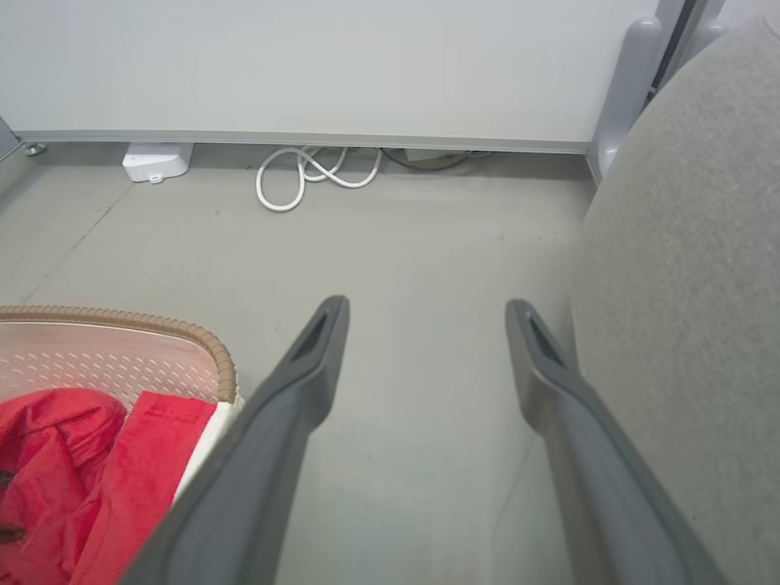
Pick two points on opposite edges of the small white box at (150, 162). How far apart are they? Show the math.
Real span ~ 10.3 cm
Edge pixels: (122, 162), (188, 162)
Span in the image = 188 - 122 = 66 px
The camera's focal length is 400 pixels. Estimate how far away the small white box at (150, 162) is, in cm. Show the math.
Distance = focal length * real span / span in the image = 400 * 10.3 / 66 = 62.4 cm
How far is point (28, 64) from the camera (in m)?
0.526
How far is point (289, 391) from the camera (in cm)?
7.5
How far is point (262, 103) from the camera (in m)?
0.556
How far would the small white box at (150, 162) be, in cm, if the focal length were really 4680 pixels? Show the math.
Distance = focal length * real span / span in the image = 4680 * 10.3 / 66 = 730.4 cm
